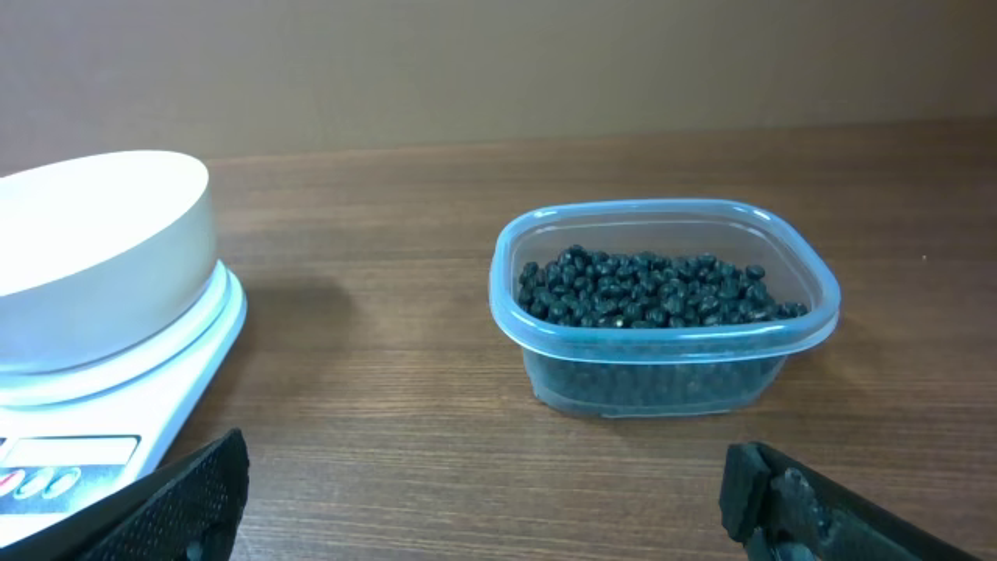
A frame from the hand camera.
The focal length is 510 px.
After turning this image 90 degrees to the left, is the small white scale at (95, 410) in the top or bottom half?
bottom
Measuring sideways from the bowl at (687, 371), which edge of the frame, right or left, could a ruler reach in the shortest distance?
right
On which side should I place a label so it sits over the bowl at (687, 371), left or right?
right
